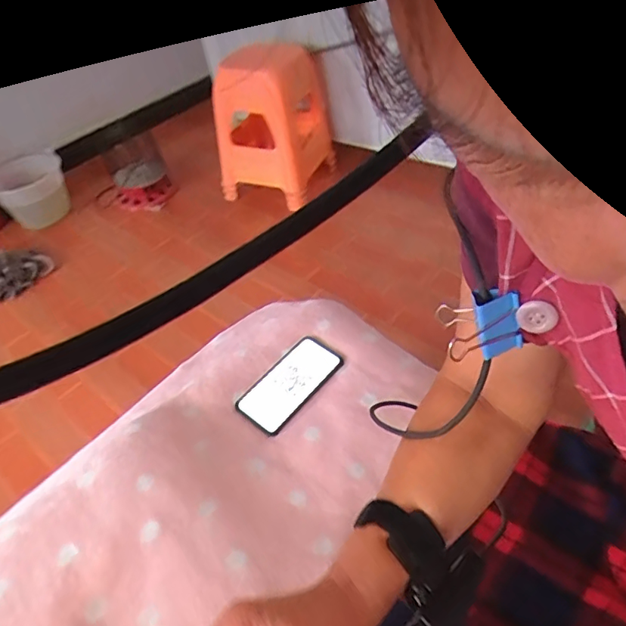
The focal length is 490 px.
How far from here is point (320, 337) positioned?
2.569 ft

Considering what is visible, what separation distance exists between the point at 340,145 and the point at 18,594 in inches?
71.15

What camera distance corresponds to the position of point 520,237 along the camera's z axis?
0.273 m

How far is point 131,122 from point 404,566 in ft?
6.829

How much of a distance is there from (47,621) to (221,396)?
12.44 inches

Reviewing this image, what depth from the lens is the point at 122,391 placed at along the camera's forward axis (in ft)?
5.114

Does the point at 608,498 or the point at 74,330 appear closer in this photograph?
the point at 608,498

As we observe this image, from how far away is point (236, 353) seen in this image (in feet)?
2.547

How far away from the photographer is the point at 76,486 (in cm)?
60.2

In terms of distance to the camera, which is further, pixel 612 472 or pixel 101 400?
pixel 101 400

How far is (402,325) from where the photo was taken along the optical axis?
4.807 feet

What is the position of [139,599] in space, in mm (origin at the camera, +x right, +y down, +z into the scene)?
(-180, 297, 513)

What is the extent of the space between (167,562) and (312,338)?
37.3 cm

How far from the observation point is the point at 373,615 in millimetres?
314

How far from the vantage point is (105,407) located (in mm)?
1522

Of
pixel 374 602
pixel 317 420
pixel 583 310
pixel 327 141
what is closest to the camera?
pixel 583 310

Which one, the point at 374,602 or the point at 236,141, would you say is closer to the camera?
the point at 374,602

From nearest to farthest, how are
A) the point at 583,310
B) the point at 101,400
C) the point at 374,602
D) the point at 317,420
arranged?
the point at 583,310 < the point at 374,602 < the point at 317,420 < the point at 101,400

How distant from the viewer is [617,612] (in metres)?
0.436

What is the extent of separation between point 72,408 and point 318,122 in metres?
1.272

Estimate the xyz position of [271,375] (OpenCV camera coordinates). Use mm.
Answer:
(-61, 93, 734)

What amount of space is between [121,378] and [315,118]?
112.4cm

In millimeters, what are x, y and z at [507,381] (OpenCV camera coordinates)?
(146, 51, 370)
